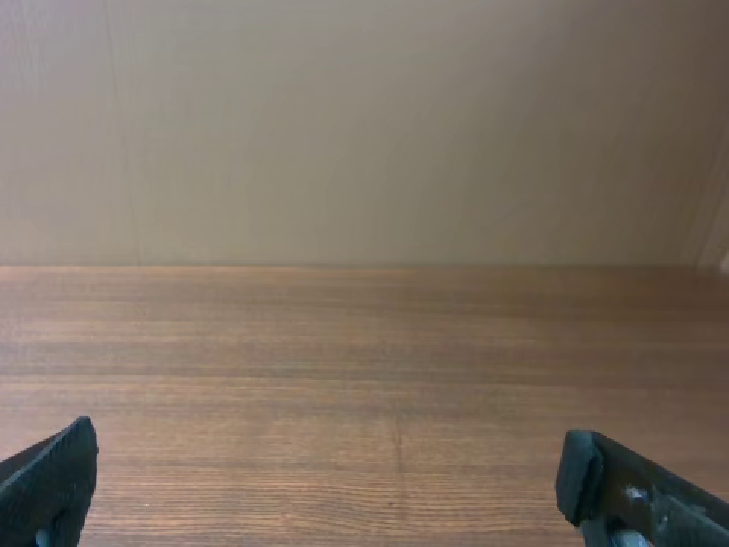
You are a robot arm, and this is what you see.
Input: Give me the range from the camera to point [410, 444]. Tell me briefly.
Output: The camera is 35.6 centimetres from point [410, 444].
Input: Give me the range from the camera to point [113, 357]. Tell me briefly.
Output: The camera is 43.1 centimetres from point [113, 357].
Input: Give me the range from the camera to point [172, 275]. Tell me briefly.
Output: The camera is 58.5 centimetres from point [172, 275].
